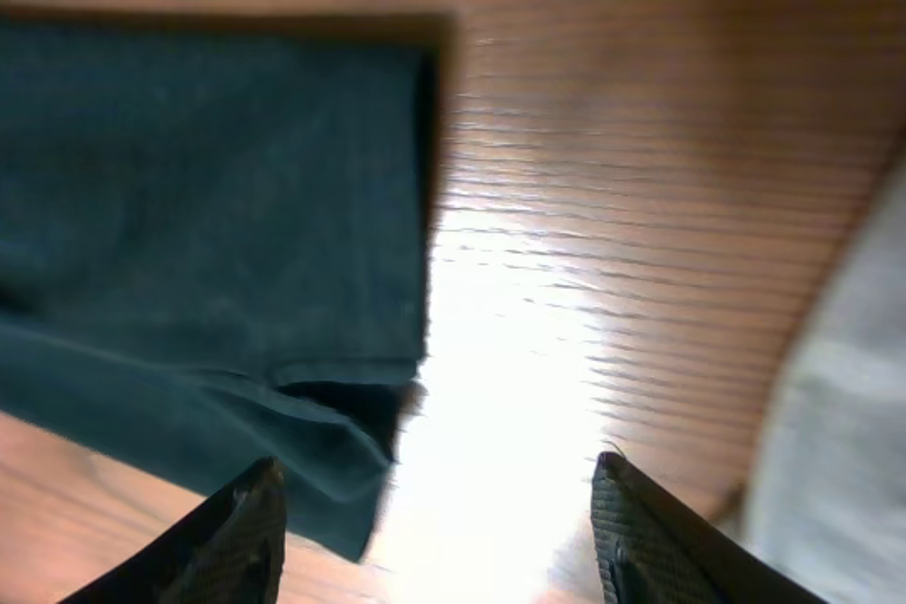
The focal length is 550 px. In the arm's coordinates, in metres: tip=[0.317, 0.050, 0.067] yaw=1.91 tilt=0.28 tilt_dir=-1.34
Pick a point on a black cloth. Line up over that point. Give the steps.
Black cloth: at (165, 177)
Spot straight below the gripper: (509, 313)
Gap right in the picture ≈ -0.120 m
Gap up in the picture ≈ 0.036 m
Picture right, in the arm's axes = (cos(yaw), sin(yaw)) = (cos(1.91), sin(1.91)) = (-0.333, 0.943)
Picture up, in the arm's axes = (-sin(yaw), cos(yaw)) = (-0.943, -0.333)
Move = gap right × picture right + gap up × picture up = -0.120 × (-0.333, 0.943) + 0.036 × (-0.943, -0.333) = (0.006, -0.125) m
Goal = tip + move = (0.317, 0.050) + (0.006, -0.125) = (0.323, -0.075) m
Distance to move = √(0.006² + (-0.125)²) = 0.125 m
Lined up before moving (within 0.02 m)? 0.125 ≥ 0.02, so no
